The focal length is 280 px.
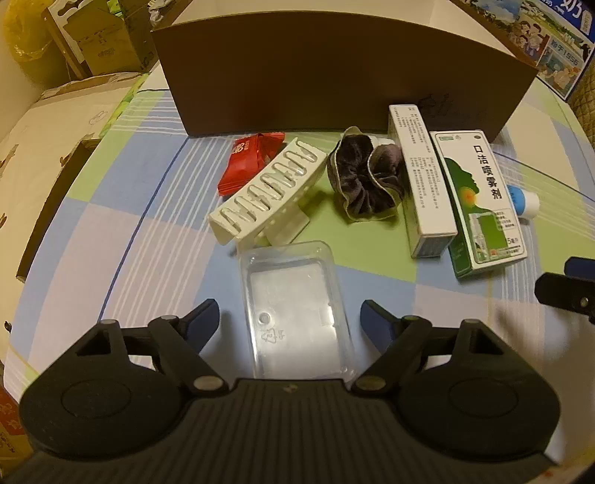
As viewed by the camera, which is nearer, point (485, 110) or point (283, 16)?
point (283, 16)

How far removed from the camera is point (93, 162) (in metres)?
0.242

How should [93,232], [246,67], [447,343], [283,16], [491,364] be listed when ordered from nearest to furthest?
[491,364], [447,343], [283,16], [246,67], [93,232]

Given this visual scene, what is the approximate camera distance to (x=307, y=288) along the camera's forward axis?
183 mm

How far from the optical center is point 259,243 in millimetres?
198

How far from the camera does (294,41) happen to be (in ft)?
0.533

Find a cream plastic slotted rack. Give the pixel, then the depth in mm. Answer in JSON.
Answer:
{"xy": [266, 190], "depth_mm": 168}

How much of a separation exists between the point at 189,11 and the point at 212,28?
0.112m

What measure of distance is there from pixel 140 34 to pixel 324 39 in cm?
104.4

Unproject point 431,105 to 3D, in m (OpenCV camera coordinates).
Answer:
(0.131, -0.122, 0.213)

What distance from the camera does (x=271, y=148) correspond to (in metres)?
0.229

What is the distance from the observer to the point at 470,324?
0.267ft

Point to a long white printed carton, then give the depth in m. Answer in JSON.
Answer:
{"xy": [422, 178], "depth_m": 0.176}

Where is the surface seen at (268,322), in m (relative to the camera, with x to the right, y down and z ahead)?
(-0.014, 0.055, 0.173)

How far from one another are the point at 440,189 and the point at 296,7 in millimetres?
351

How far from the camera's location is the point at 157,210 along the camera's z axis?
21.3 cm

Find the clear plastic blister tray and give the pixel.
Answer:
(293, 309)

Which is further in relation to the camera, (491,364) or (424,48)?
(424,48)

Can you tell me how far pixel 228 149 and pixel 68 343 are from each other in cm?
22.3

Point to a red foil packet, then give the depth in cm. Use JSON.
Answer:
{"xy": [247, 161], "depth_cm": 20.2}

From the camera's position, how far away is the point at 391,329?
104 millimetres
